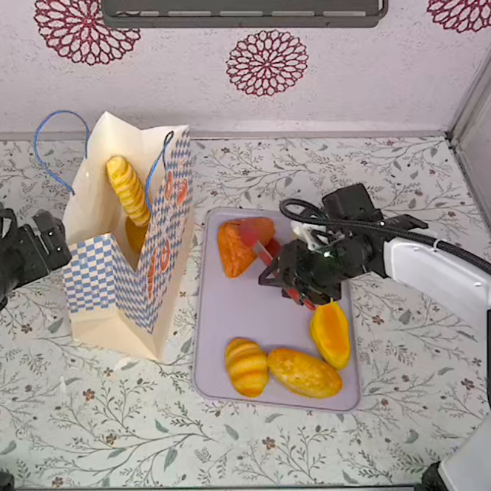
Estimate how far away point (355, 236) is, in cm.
71.5
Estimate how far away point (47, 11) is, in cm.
104.9
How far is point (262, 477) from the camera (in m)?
0.797
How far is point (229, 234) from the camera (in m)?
1.017
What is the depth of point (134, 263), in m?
0.712
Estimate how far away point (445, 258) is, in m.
0.595
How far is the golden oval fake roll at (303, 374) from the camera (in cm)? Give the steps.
Actual size ≈ 11.7 cm
Endpoints: (267, 358), (339, 391)
Size in the image = √((339 - 267)² + (391 - 358)²) = 79 px
Focal length ≈ 550 px
Distance = focal length × actual size / size in the image = 550 × 11.7 / 79 = 81.5 cm
